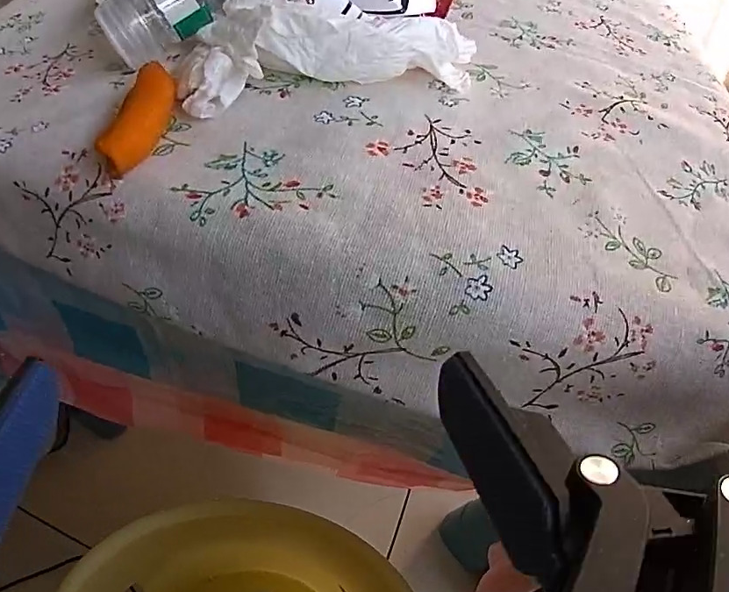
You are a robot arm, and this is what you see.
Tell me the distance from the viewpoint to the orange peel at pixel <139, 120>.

around 0.199 metres

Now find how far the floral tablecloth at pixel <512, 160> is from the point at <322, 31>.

around 0.104 metres

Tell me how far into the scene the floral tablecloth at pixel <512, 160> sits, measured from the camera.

around 0.235 metres

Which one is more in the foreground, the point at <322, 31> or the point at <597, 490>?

the point at <597, 490>

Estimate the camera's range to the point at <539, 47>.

around 0.304 metres

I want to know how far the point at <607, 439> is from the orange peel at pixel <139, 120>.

around 0.231 metres

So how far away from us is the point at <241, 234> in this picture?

around 0.192 metres

